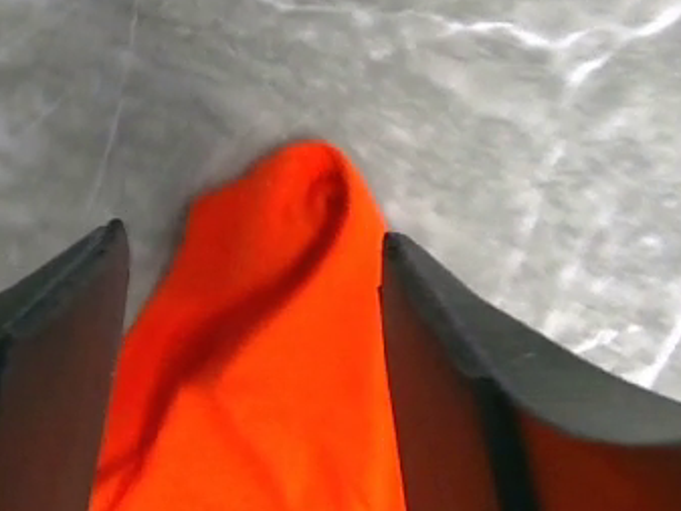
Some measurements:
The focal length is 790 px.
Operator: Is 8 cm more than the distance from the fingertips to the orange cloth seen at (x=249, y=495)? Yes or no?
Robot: no
